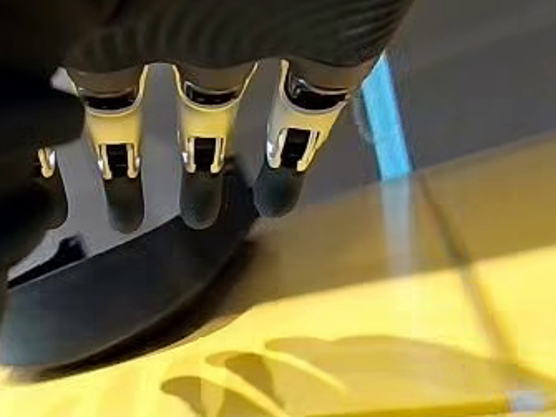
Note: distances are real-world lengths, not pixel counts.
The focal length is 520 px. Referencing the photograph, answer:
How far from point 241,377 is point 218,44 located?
0.08 metres

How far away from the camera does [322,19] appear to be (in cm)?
9.4

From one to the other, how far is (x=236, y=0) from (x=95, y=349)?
15.6 centimetres

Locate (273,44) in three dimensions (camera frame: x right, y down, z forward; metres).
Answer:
(-0.002, -0.028, 0.099)

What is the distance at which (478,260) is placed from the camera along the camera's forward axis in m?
0.18

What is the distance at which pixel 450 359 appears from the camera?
0.12 m

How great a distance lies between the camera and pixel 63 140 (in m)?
0.06

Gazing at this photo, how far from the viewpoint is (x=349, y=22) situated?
3.81 inches

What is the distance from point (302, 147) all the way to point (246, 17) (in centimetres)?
9.2

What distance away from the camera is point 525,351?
0.377 ft

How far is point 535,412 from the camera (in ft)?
0.31

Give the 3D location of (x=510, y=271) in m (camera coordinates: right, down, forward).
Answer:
(0.064, 0.019, 0.164)

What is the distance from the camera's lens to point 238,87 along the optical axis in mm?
156

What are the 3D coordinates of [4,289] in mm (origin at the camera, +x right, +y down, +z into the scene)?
(-35, 10, 63)

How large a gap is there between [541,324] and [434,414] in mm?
38

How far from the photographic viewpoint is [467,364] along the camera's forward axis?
0.377ft
